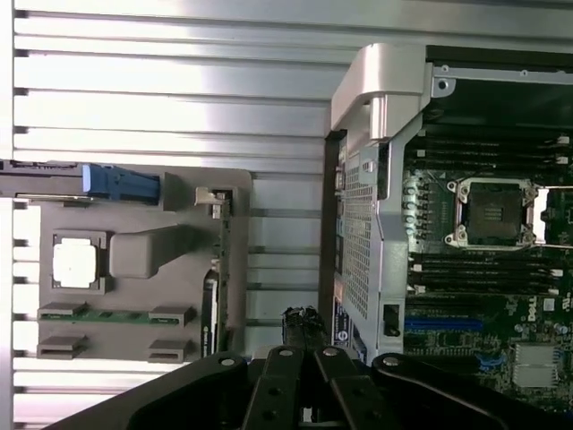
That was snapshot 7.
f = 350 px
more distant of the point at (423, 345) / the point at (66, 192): The point at (423, 345).
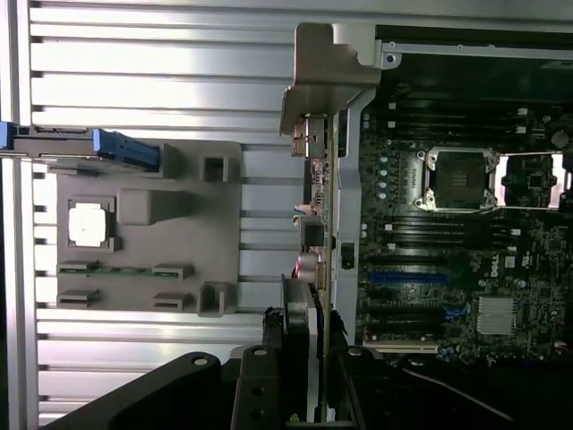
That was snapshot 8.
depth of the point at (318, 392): 0.124 meters.
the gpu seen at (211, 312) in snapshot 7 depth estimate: 0.300 meters.
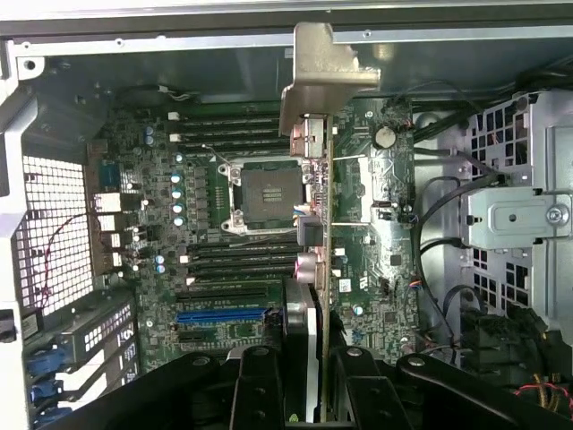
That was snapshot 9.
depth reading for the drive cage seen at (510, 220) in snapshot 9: 0.277 meters.
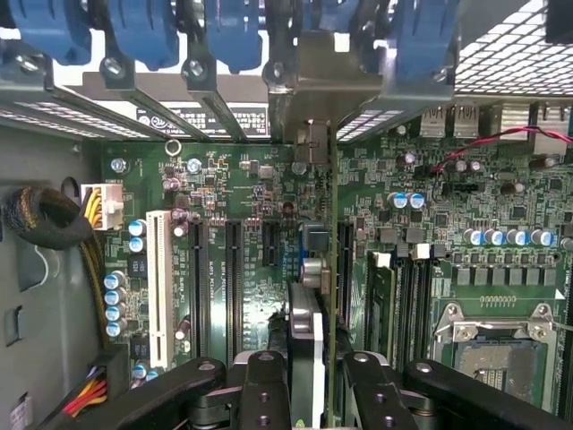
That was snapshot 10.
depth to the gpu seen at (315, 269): 0.142 meters.
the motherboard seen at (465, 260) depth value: 0.206 meters.
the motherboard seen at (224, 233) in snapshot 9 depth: 0.347 meters.
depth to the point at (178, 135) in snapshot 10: 0.182 meters.
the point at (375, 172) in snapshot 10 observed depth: 0.199 meters.
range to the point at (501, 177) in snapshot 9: 0.296 meters.
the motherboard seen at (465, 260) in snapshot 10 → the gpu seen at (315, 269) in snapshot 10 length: 0.113 meters.
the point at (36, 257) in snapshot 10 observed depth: 0.150 meters.
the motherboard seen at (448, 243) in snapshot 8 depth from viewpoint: 0.411 meters.
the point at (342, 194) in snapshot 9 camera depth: 0.349 meters.
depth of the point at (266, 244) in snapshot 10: 0.194 meters.
